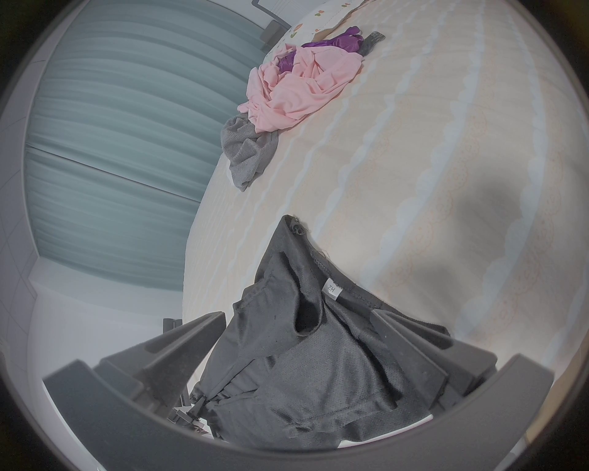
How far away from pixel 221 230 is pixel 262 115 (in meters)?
0.33

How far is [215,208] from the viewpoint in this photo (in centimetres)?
60.5

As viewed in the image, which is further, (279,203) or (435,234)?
(279,203)

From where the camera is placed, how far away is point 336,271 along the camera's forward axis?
0.14m

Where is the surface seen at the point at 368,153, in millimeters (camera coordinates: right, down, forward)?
(75, -83, 141)

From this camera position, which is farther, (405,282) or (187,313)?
(187,313)

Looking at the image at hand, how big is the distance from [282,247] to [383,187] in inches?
4.93

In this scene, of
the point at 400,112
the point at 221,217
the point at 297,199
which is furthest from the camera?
the point at 221,217

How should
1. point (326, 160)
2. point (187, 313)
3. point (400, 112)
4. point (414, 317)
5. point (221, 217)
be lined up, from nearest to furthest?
point (414, 317), point (400, 112), point (326, 160), point (221, 217), point (187, 313)

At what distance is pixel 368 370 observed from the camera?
87 mm

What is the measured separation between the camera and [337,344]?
110mm

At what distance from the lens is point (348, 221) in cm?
14.5

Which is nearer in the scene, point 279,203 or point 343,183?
point 343,183

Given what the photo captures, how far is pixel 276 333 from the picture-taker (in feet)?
0.45

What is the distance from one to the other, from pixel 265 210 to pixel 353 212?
0.17 metres

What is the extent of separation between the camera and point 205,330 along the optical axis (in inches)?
2.62

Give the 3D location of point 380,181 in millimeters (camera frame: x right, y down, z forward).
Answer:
(77, -48, 127)

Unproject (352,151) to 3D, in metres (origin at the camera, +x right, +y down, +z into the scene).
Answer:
(0.064, -0.093, 0.158)

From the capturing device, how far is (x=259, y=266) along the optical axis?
0.21 metres

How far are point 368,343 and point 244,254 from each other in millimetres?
250

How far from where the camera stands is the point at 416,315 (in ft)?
0.28

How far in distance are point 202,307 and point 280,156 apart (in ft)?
1.67

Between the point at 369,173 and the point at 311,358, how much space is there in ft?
0.59
